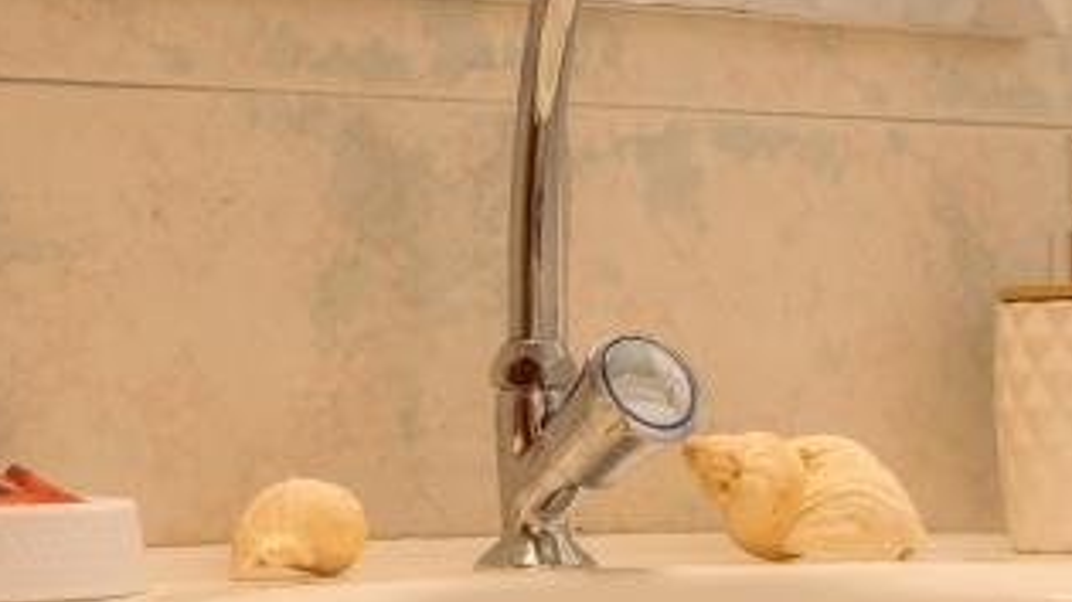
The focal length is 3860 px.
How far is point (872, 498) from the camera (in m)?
1.519
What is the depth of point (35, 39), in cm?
151.9
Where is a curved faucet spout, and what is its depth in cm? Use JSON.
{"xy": [539, 178], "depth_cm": 151.7}
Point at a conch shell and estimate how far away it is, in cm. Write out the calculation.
Position in the image: (804, 494)
Edge pixels: (689, 464), (927, 532)
Size in pixels = √((927 − 689)² + (532 − 464)²) = 248 px
Real size ≈ 9.7 cm
Distance from the camera = focal length × real size / size in pixels = 3860 × 9.7 / 248 = 151.0 cm
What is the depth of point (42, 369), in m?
1.516
